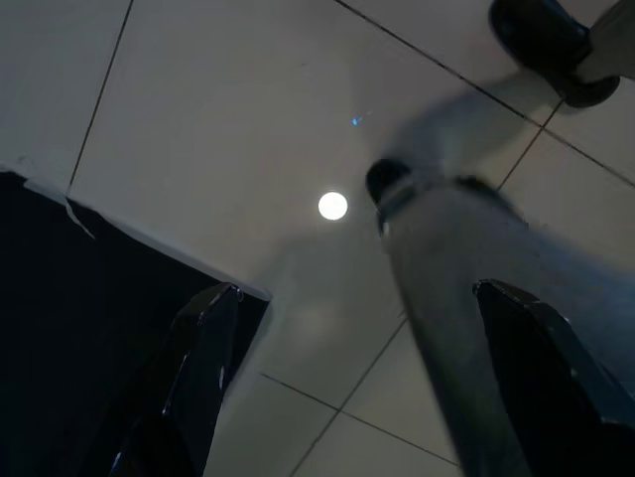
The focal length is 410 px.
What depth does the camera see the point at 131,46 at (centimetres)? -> 56.5 centimetres
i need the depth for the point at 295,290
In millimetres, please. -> 666 millimetres
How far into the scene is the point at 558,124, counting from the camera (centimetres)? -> 58.4 centimetres
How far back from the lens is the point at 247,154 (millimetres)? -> 606 millimetres
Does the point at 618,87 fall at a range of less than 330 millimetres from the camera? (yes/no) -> No
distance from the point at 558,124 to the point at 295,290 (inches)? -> 18.4 inches
